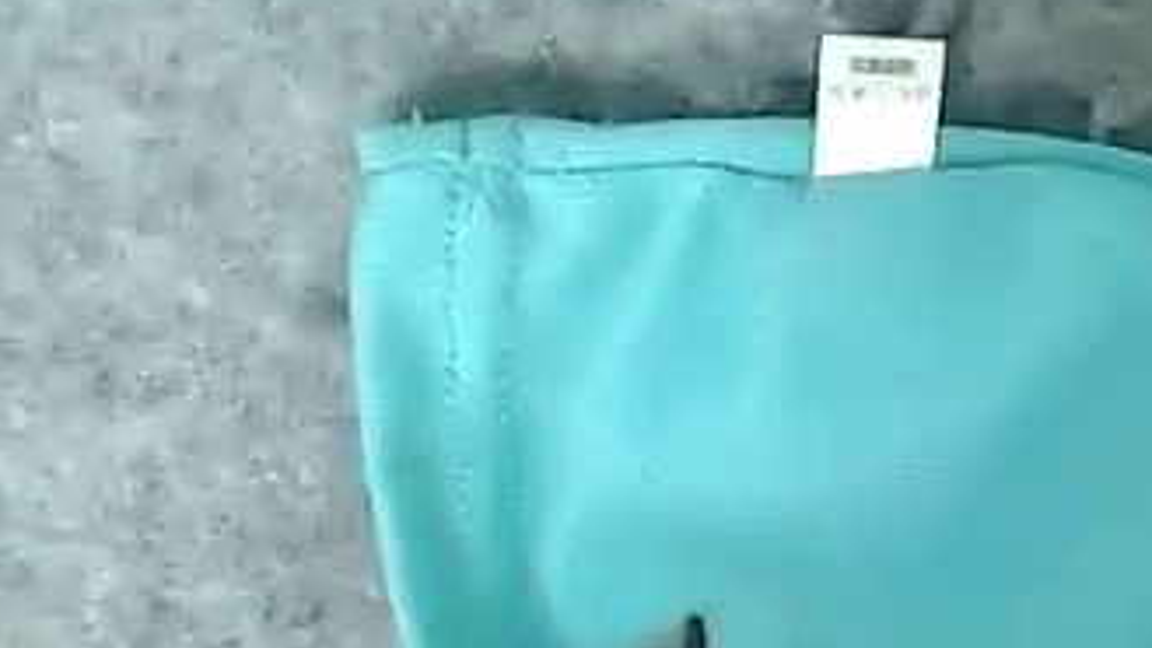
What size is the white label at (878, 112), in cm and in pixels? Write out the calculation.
Actual size ≈ 1.4 cm
Edges: (878, 36), (878, 169)
Size in pixels = 169 - 36 = 133 px
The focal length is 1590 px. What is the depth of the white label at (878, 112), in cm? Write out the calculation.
Distance = focal length * actual size / size in pixels = 1590 * 1.4 / 133 = 16.7 cm
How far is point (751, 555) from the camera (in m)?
0.184
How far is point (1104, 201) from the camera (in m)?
0.169
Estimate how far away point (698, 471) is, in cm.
18.2
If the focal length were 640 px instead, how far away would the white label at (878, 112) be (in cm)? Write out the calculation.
Distance = focal length * actual size / size in pixels = 640 * 1.4 / 133 = 6.7 cm
